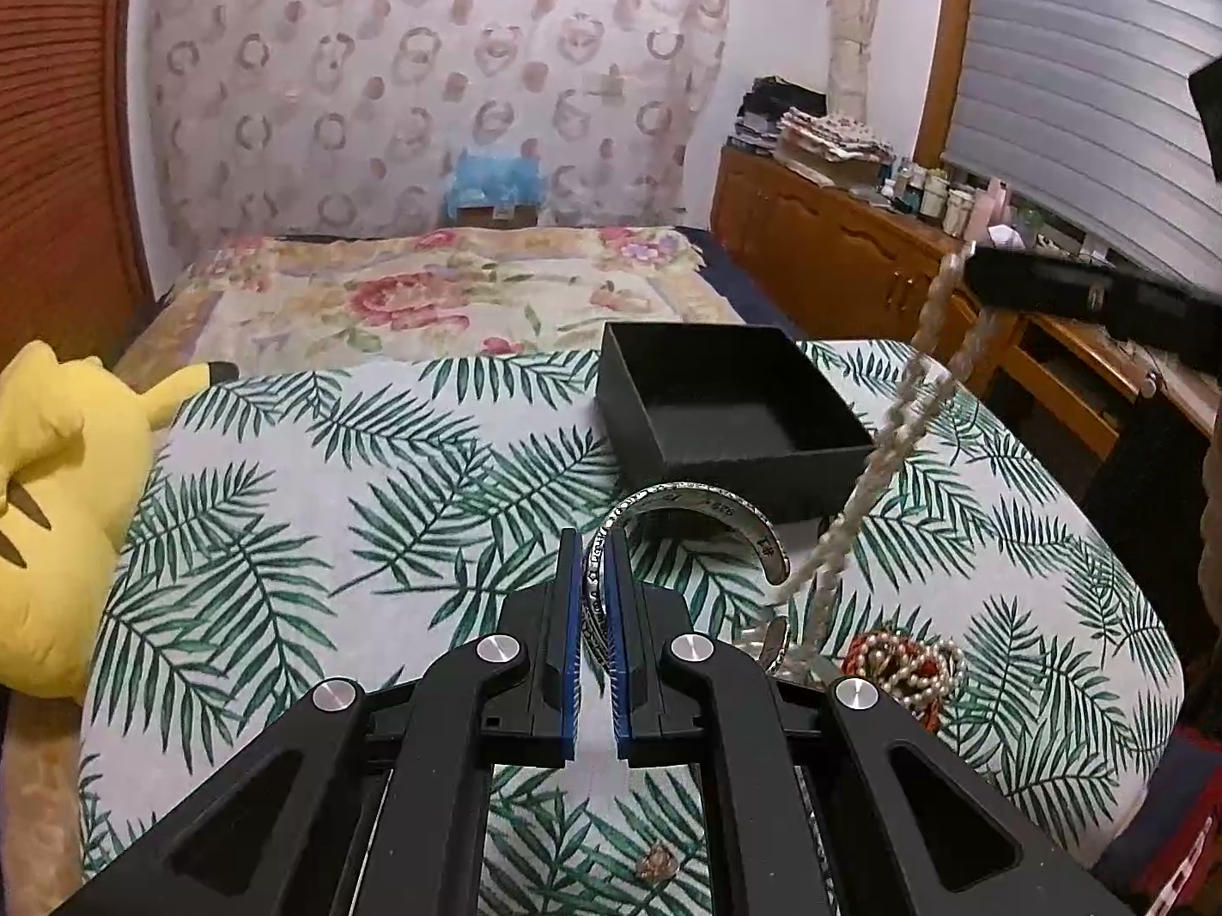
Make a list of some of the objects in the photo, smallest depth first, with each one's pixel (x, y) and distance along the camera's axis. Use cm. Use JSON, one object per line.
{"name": "black open box", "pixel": [742, 410], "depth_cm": 36.4}
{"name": "floral bedspread", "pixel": [258, 304], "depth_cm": 97.4}
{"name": "wooden cabinet", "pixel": [839, 266], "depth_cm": 157.0}
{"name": "blue plastic bag", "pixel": [501, 184], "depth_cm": 188.1}

